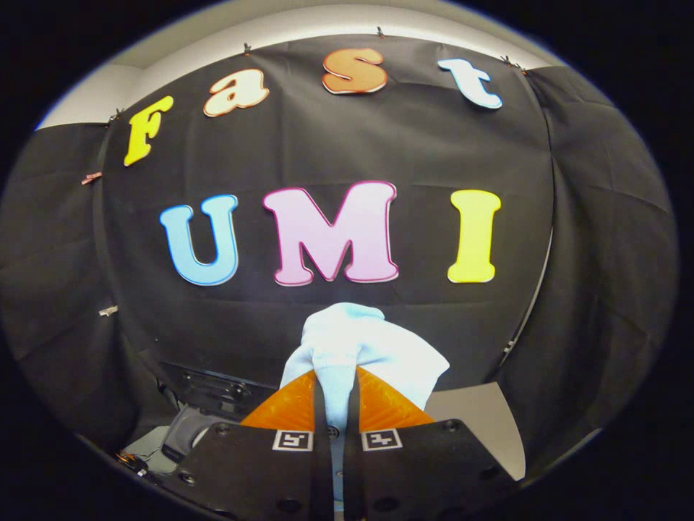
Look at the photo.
**Question:** Determine whether pixel [501, 184] or pixel [383, 429] is closer to the camera.
**Answer:** It's pixel [383, 429].

**Question:** Determine whether pixel [457, 344] or pixel [246, 404] is closer to the camera.
**Answer:** It's pixel [246, 404].

**Question:** Determine whether pixel [190, 424] or pixel [534, 283] is closer to the camera.
**Answer:** It's pixel [190, 424].

**Question:** What's the depth of pixel [399, 147] in this frame? A rough figure will do.
**Answer:** It's roughly 54cm from the lens.

**Question:** Report the point-to-point distance between pixel [246, 404] and pixel [457, 344]. A rough figure will do.
**Answer:** Looks like 66cm.

